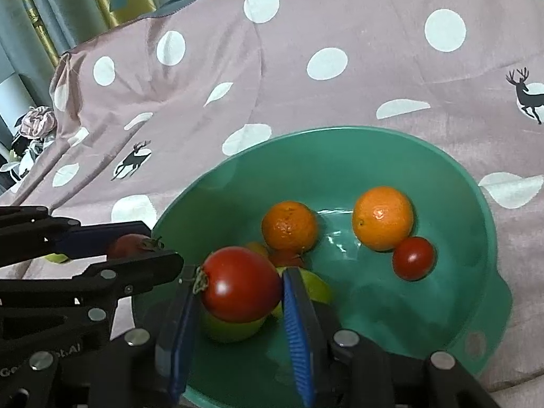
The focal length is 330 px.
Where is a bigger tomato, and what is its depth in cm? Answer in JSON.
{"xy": [243, 289], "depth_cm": 10.4}
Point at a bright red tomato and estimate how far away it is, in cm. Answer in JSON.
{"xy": [414, 258], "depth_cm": 18.7}
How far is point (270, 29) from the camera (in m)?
0.529
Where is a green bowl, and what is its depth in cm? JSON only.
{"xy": [458, 308], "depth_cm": 14.9}
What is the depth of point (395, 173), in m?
0.214
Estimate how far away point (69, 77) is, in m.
0.678
